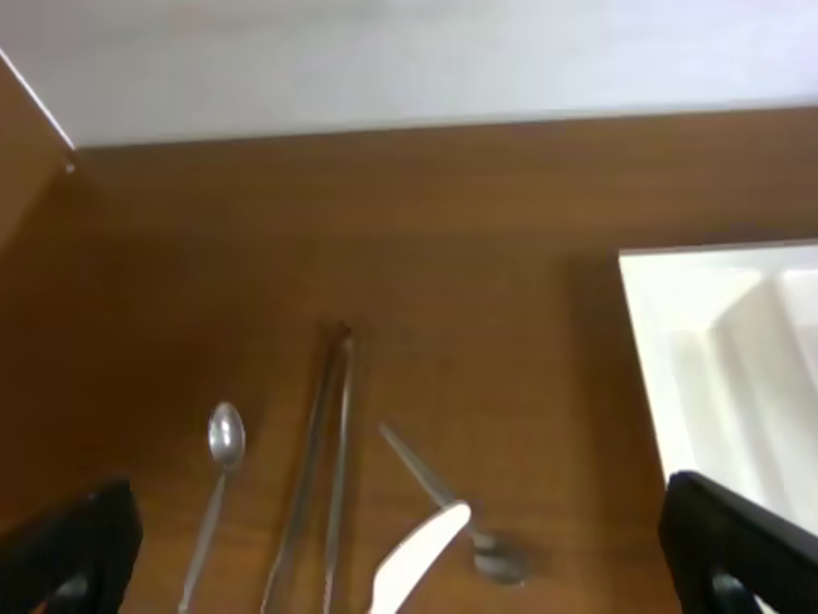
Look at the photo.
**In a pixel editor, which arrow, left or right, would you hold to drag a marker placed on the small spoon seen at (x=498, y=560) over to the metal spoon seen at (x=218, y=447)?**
left

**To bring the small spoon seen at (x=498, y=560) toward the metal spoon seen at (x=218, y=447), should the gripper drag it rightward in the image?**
no

